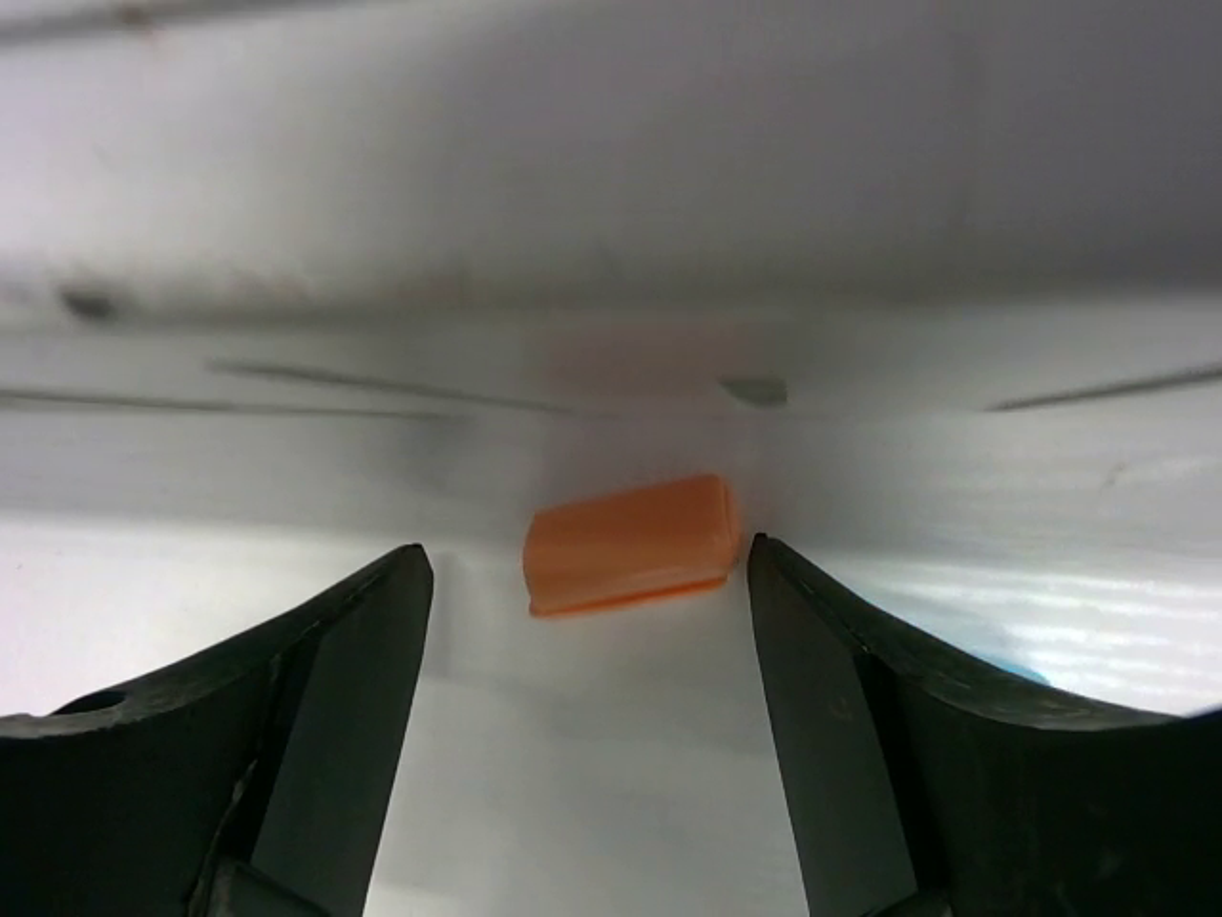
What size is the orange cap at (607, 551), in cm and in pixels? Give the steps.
Real span ≈ 4.2 cm
Endpoints: (524, 568), (740, 525)
Span in the image = √((740 − 524)² + (568 − 525)²) = 220 px
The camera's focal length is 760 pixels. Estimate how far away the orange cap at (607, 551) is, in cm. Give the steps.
Distance from the camera = focal length × real span ÷ span in the image = 760 × 4.2 ÷ 220 = 14.5 cm
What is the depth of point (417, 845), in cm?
16.8
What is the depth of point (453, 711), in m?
0.165
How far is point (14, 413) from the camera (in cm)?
19.1
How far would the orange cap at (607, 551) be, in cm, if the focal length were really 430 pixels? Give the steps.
Distance from the camera = focal length × real span ÷ span in the image = 430 × 4.2 ÷ 220 = 8.2 cm
